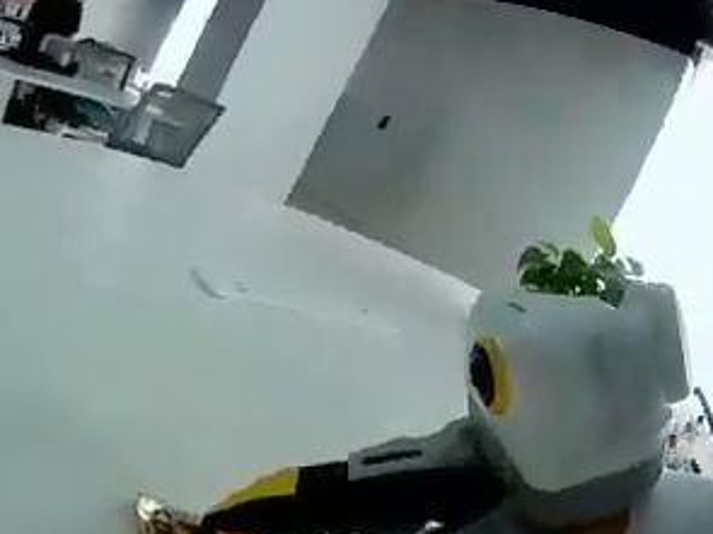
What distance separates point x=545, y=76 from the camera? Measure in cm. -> 288.6 cm.
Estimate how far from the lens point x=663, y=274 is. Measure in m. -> 2.276 m.
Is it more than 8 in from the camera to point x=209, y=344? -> Yes.
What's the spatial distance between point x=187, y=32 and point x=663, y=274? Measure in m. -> 4.844 m.
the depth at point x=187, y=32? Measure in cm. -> 488.3 cm.
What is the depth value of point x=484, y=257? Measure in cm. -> 288.0 cm.
